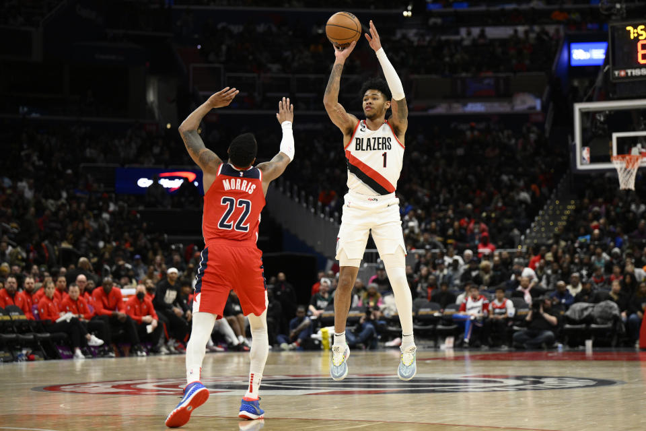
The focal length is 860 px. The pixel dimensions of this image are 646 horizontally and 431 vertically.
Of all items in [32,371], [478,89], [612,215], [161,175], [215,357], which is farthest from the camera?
[478,89]

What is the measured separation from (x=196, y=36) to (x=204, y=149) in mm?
33915

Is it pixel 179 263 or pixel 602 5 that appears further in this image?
pixel 179 263

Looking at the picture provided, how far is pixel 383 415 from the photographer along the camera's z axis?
6.67 meters

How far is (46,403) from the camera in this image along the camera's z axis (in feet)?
25.8

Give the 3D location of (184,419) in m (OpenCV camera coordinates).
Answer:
(-0.95, 1.39, 5.89)

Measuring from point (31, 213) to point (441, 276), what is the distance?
11.0 m

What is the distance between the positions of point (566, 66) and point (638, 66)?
21129mm

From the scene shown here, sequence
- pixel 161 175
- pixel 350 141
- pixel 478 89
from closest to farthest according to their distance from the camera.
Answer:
1. pixel 350 141
2. pixel 161 175
3. pixel 478 89

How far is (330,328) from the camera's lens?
1962 centimetres

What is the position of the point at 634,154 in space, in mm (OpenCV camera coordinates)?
(6433, -1259, 17875)

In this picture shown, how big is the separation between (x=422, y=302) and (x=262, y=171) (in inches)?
539

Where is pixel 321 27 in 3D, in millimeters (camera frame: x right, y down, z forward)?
(-47, -8761, 40281)

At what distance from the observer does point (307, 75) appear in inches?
1377

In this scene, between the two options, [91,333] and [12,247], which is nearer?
[91,333]

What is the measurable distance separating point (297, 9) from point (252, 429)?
1447 inches

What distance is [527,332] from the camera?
61.2 feet

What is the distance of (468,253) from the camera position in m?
21.9

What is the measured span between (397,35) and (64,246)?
22.7 metres

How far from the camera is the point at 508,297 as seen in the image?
19.6 m

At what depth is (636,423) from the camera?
6.01 m

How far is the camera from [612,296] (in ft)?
60.7

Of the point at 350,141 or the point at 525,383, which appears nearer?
the point at 350,141
